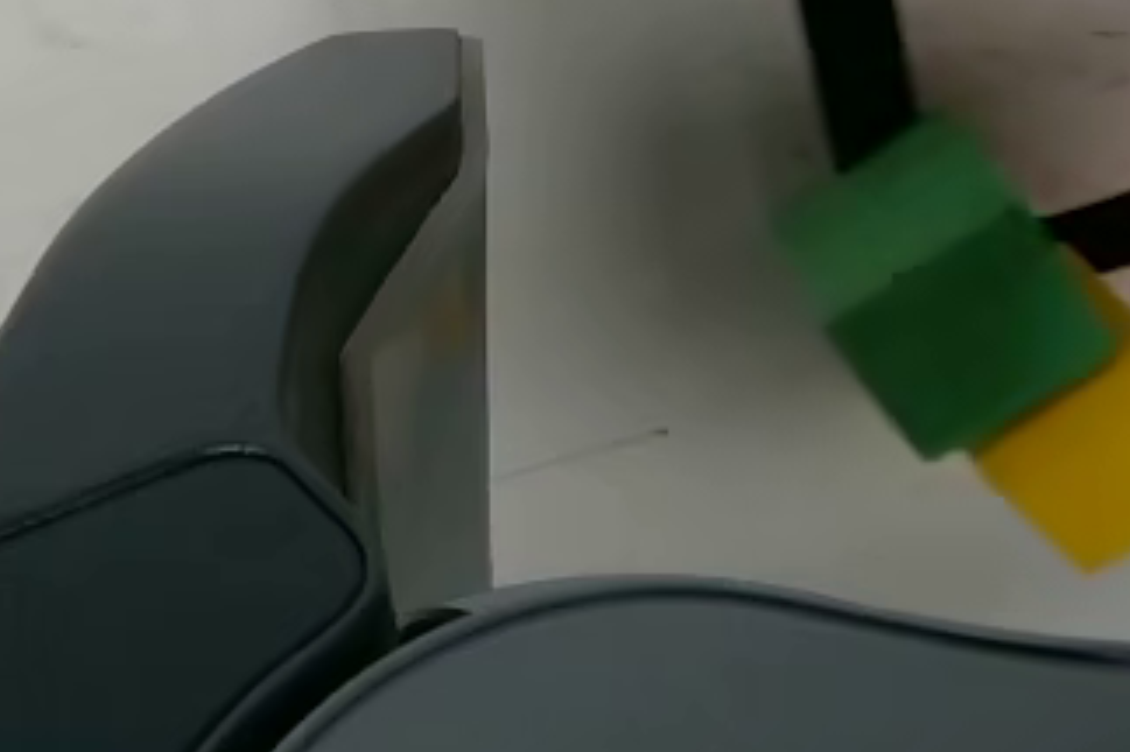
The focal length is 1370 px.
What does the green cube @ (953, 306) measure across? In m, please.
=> 0.040m
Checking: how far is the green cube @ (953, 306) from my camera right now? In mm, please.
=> 239mm
